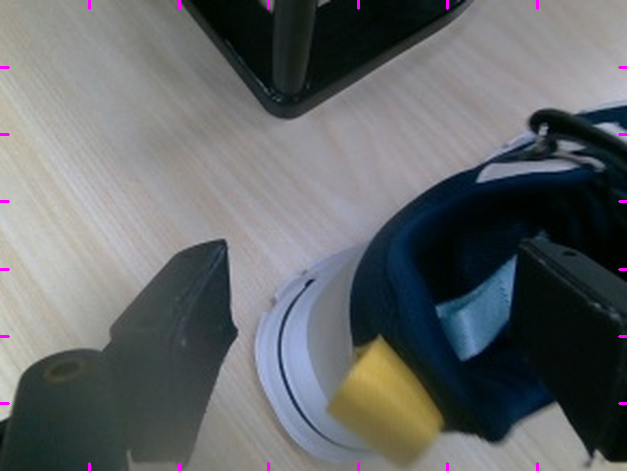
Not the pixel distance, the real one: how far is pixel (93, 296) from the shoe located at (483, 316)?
It comes to 15.4cm.
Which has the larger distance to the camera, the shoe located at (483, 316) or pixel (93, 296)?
Pixel (93, 296), by depth.
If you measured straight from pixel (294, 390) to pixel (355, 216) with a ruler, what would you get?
~8.2cm
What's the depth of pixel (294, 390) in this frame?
I'd say 19.0cm.
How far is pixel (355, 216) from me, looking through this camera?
21.7cm or so.
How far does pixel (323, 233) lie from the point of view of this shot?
Somewhere near 21.3cm.
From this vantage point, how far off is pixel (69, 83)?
Estimated at 22.1cm.
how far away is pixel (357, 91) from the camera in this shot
Somewhere near 23.4cm.
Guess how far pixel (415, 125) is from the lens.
It's roughly 23.3cm from the lens.
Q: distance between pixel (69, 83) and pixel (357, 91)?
roughly 13.6cm
